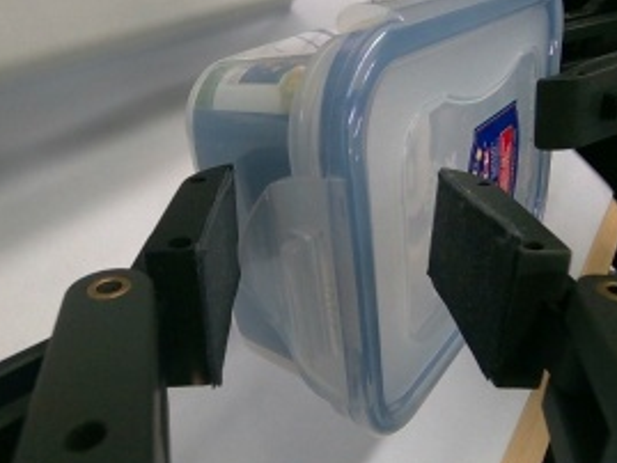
1. Camera-to-spot at pixel <581, 269> range? Round it. Tell me briefly.
Depth: 36 centimeters.
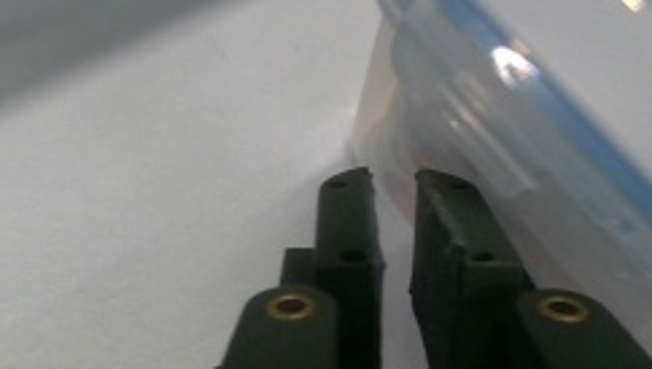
2. Camera-to-spot at pixel <55, 84> range? Round it. Tell me briefly.
Depth: 15 centimeters.
